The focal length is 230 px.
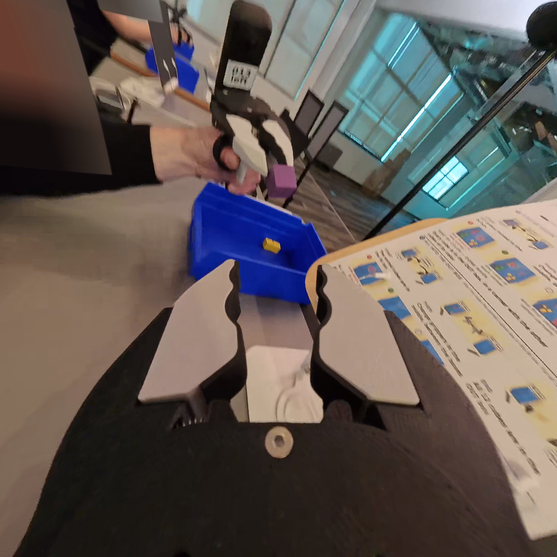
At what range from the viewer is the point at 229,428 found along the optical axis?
5.2 cm

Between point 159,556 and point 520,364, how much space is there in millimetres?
303

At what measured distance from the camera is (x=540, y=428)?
19.0cm

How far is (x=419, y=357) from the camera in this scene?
0.242 feet

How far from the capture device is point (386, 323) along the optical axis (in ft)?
0.283

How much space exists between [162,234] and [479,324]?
0.511 metres

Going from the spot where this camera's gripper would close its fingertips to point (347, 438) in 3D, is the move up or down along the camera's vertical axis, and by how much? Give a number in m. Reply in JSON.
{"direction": "down", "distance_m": 0.042}

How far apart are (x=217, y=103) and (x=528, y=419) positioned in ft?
1.461

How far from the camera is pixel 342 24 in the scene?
13.139 ft

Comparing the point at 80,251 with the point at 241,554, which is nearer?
the point at 241,554

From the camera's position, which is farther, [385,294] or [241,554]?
[385,294]

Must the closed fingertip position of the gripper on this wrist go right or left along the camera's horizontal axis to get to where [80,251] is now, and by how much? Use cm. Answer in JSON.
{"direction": "left", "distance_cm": 30.0}

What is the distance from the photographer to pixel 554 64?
2249mm

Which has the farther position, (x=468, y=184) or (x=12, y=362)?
(x=468, y=184)

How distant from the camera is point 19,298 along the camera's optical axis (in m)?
0.278

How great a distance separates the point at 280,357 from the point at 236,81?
413mm

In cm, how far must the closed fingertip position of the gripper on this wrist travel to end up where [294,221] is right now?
48.5

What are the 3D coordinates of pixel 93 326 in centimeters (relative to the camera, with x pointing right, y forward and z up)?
(-23.6, 29.8, -6.1)

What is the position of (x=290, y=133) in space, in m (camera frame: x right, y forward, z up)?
(0.064, 1.239, 0.767)

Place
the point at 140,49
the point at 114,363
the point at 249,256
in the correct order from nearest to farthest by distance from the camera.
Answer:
the point at 114,363 < the point at 249,256 < the point at 140,49

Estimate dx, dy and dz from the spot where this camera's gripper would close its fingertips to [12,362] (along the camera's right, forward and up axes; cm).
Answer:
(-27.3, 9.5, -9.3)

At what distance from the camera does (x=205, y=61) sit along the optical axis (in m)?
3.770

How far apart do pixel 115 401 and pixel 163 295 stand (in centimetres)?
34.8

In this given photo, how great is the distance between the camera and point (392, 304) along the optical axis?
278 millimetres

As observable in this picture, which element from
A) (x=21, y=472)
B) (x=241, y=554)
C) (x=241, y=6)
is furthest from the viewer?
(x=241, y=6)

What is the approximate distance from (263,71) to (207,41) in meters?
0.979

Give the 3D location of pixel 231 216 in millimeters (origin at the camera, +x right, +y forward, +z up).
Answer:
(-111, 552, 146)
